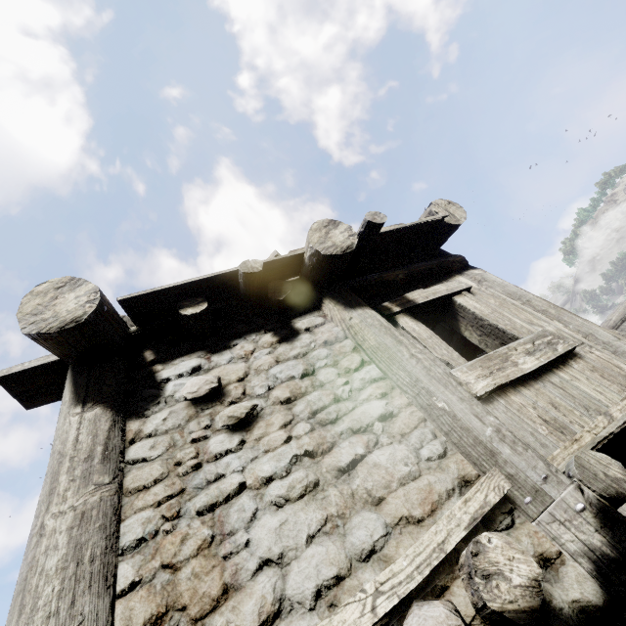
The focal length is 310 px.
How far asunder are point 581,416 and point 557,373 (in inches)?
19.0

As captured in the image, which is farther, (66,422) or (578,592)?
(66,422)

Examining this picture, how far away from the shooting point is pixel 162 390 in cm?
273

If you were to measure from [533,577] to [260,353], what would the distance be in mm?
2403

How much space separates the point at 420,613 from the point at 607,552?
1037 millimetres

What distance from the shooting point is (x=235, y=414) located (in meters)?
2.38

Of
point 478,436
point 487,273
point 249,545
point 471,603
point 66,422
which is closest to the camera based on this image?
point 471,603

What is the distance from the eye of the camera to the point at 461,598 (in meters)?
1.54

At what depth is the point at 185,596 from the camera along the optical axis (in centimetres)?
158

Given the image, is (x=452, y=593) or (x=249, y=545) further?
(x=249, y=545)

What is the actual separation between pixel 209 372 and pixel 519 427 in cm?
266

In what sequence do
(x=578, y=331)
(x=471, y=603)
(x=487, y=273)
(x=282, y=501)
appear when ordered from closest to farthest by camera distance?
(x=471, y=603) < (x=282, y=501) < (x=578, y=331) < (x=487, y=273)

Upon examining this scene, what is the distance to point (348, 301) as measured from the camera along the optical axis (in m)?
3.48

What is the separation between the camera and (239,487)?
2.03 metres

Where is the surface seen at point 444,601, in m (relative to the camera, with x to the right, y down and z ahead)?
(0.64, 1.40, 1.52)

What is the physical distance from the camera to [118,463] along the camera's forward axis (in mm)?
2127

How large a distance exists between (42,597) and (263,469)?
1.18 meters

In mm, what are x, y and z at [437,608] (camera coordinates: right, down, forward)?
(591, 1402, 1483)

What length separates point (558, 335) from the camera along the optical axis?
323 centimetres

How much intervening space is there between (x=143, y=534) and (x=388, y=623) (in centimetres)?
139

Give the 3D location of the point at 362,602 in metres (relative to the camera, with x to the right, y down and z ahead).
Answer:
(0.23, 1.36, 1.48)

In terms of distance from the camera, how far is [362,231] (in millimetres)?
3559

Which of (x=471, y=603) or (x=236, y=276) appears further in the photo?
(x=236, y=276)
